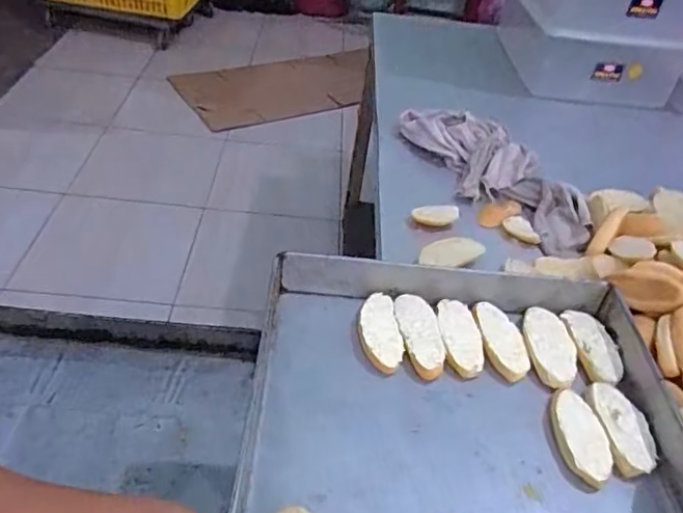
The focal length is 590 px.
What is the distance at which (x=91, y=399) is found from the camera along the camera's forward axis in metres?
0.870

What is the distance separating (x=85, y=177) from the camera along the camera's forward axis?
5.800ft

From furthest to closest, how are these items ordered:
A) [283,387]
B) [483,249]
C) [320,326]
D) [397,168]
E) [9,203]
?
[9,203] > [397,168] > [483,249] > [320,326] > [283,387]

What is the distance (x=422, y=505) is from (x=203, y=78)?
2106mm

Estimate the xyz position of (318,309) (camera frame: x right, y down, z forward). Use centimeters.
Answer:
(-2.4, 5.6, 62.1)

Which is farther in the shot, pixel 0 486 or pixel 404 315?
pixel 404 315

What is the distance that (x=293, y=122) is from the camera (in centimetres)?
205.4

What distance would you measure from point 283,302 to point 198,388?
32.8cm

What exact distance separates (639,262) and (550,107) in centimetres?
55.4

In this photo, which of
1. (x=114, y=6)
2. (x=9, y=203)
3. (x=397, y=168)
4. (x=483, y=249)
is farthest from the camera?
(x=114, y=6)

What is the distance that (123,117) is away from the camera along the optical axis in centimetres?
204.4

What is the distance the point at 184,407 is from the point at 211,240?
871mm

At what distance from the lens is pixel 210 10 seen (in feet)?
8.725

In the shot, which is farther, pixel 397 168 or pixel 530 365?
pixel 397 168

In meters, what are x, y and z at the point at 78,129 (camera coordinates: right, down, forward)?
(-0.865, -0.418, 1.953)

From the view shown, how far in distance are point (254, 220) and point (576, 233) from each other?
114.0cm

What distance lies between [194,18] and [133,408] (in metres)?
2.163

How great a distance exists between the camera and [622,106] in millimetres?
1087

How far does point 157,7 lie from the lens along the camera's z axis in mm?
2509

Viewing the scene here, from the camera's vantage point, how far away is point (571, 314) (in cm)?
63.1

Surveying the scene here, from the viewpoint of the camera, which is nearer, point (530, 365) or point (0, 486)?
point (0, 486)

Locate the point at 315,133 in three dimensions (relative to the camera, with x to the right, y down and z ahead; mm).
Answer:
(-88, -407, 1965)

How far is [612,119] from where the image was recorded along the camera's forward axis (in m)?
1.097
